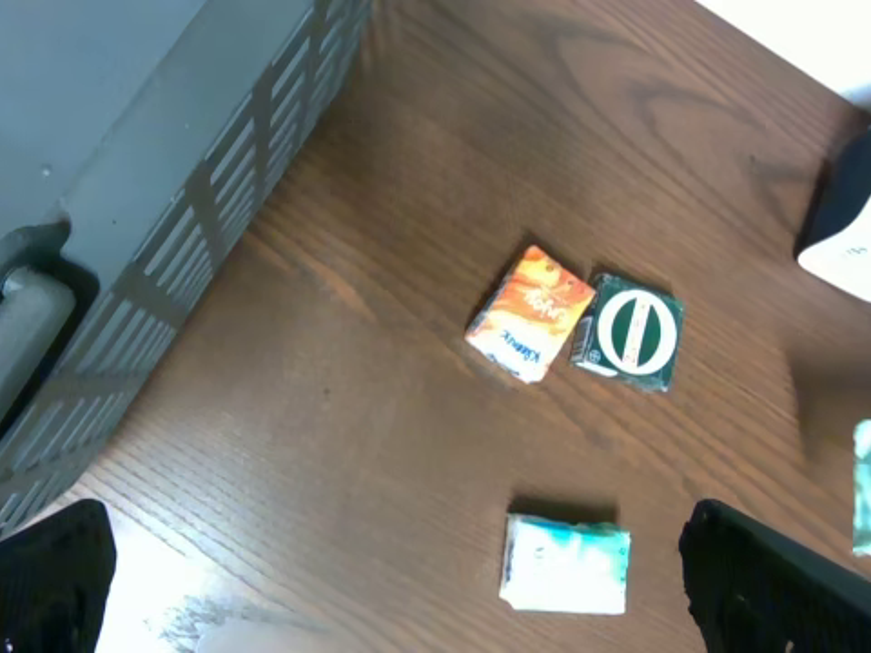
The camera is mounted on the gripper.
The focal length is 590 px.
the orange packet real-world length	7 cm.
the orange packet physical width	5 cm.
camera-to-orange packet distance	37 cm.
